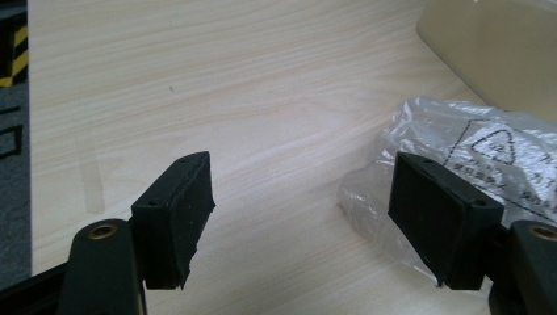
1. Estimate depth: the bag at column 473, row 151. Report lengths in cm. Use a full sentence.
The bag at column 473, row 151 lies at roughly 11.5 centimetres from the camera.
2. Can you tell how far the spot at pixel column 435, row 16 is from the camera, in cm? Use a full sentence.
From where the picture was taken, the spot at pixel column 435, row 16 is about 22.1 centimetres away.
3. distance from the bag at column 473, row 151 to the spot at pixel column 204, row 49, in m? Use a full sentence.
The segment joining the bag at column 473, row 151 and the spot at pixel column 204, row 49 has a length of 0.193 metres.
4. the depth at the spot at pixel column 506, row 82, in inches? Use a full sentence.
The range from the camera to the spot at pixel column 506, row 82 is 7.4 inches.
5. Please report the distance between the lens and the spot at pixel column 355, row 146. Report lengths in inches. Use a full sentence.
In camera coordinates, the spot at pixel column 355, row 146 has a depth of 7.1 inches.
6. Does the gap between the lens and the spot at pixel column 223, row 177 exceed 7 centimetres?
yes
